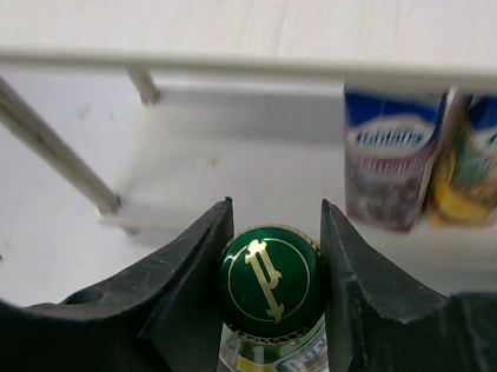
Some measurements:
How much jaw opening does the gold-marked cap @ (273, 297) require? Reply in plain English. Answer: I'd say 25 millimeters.
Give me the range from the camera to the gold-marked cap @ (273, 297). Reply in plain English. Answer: That's 110 millimeters.
